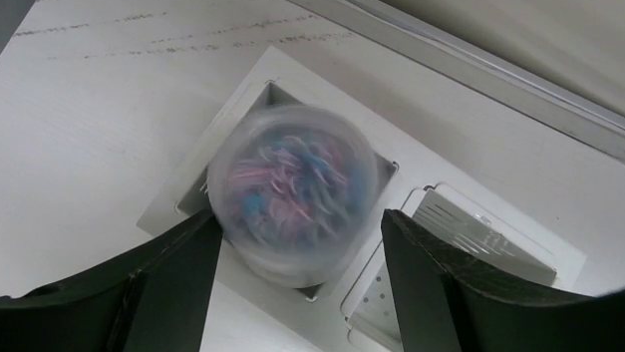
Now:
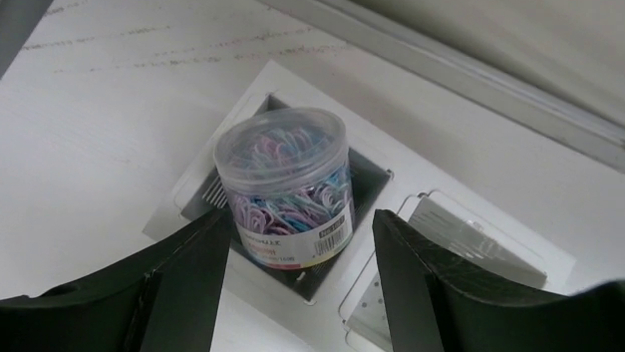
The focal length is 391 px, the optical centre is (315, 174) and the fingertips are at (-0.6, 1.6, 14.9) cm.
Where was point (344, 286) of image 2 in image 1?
[347, 282]
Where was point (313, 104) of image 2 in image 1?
[315, 93]
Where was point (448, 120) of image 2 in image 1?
[453, 111]
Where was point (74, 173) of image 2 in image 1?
[68, 164]
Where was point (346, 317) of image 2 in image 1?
[348, 314]
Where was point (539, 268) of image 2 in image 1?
[549, 264]
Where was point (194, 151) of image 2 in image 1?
[191, 141]
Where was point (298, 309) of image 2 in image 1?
[299, 306]
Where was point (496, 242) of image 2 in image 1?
[504, 237]
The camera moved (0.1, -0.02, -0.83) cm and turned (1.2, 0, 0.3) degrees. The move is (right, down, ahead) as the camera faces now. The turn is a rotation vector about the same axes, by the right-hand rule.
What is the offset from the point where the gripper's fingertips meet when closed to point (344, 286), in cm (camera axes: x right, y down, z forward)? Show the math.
In image 1: (347, 282)
Lens distortion: small
Without the rotation = (347, 282) rotated by (-1.2, 0, -0.3) degrees = (348, 291)
Disparity in y = 291 - 286 = 5 px, too small to triangulate
Depth: about 18.4 cm
Right of the camera = (x - centre x) * depth / focal length = (344 - 315) * 18.4 / 391 = 1.4 cm
Down from the camera = (y - centre y) * depth / focal length = (286 - 174) * 18.4 / 391 = 5.3 cm
From the fingertips = (right, down, depth) - fingertips = (1.4, 5.3, 18.4) - (-0.6, 1.6, 14.9) = (2.0, 3.7, 3.5) cm
Between the fingers? no
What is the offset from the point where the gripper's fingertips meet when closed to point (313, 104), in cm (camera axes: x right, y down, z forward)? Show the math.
In image 1: (315, 93)
Lens distortion: small
Without the rotation = (315, 93) rotated by (-1.2, 0, -0.3) degrees = (315, 102)
Disparity in x = 315 - 313 = 2 px, too small to triangulate
Depth: about 20.1 cm
Right of the camera = (x - centre x) * depth / focal length = (313 - 315) * 20.1 / 391 = -0.1 cm
Down from the camera = (y - centre y) * depth / focal length = (104 - 174) * 20.1 / 391 = -3.6 cm
From the fingertips = (right, down, depth) - fingertips = (-0.1, -3.6, 20.1) - (-0.6, 1.6, 14.9) = (0.5, -5.2, 5.2) cm
Between the fingers? no
